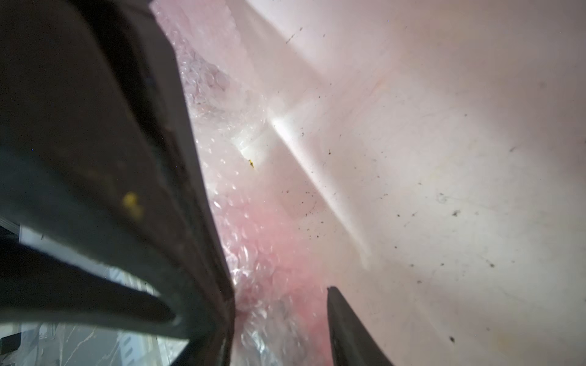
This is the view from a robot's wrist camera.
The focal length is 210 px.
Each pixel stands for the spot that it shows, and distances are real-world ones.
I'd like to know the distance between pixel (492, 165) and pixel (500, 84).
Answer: Approx. 0.040 metres.
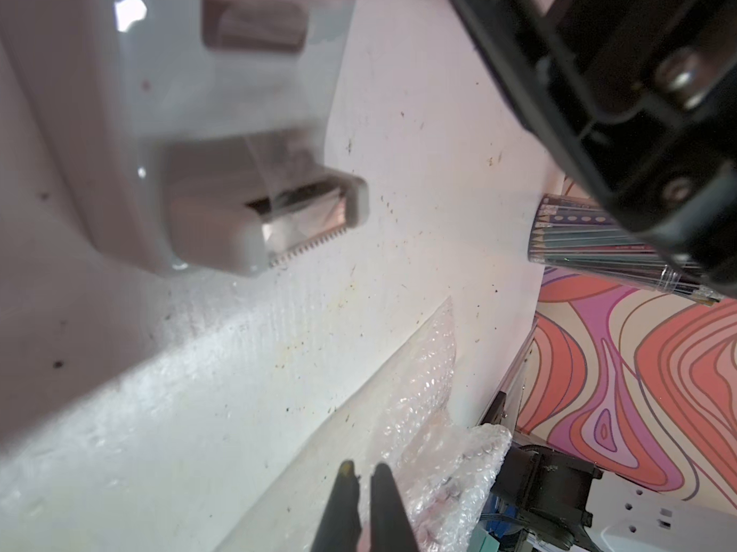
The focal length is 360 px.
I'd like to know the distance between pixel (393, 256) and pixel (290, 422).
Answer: Approx. 0.087 metres.
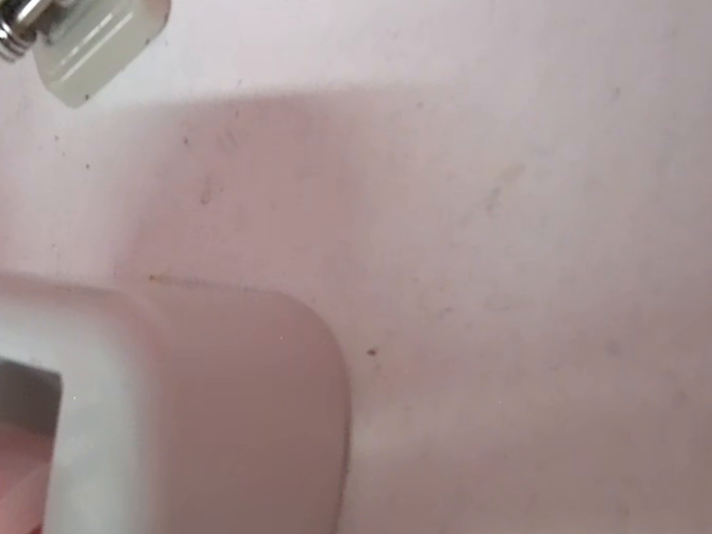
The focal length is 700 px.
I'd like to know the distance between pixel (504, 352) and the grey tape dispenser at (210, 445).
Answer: Approx. 0.047 metres.
